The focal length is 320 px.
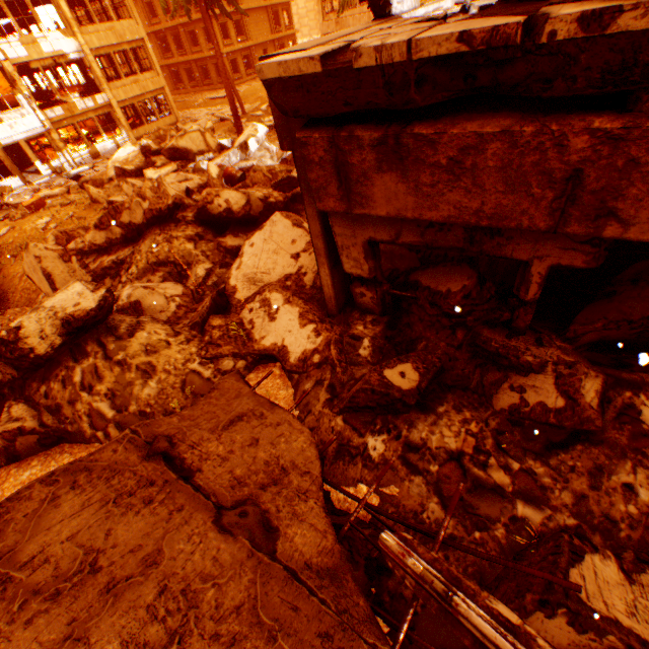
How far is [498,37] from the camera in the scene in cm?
159

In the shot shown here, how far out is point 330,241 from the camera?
3.54 meters

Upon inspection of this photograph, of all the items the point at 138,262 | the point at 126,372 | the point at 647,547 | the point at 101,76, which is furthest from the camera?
the point at 101,76

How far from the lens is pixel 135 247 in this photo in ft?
21.9

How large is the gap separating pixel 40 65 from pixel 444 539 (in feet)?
101

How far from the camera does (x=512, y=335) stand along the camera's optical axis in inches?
127

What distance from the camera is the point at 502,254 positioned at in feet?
8.41

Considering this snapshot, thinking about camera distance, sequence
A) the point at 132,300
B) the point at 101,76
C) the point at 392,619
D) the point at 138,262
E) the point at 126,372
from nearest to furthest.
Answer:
1. the point at 392,619
2. the point at 126,372
3. the point at 132,300
4. the point at 138,262
5. the point at 101,76

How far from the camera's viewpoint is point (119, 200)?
11.3m

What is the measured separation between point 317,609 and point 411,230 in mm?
2633

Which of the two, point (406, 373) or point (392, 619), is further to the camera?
point (406, 373)

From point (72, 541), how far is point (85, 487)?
37 cm

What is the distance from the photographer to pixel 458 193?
221 centimetres

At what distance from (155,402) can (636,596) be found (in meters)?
4.55

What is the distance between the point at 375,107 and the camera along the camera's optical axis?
2086 mm

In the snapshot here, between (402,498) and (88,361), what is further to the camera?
(88,361)

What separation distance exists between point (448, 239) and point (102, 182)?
16560mm

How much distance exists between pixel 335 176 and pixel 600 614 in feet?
10.7

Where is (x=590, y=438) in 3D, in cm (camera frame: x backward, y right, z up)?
(-267, 219, -94)

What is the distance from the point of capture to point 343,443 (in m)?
3.21

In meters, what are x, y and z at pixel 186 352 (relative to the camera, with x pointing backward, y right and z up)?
(-4.35, -1.85, -0.37)

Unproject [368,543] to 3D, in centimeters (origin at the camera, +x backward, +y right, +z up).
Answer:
(-264, 36, -178)

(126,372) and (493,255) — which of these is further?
(126,372)
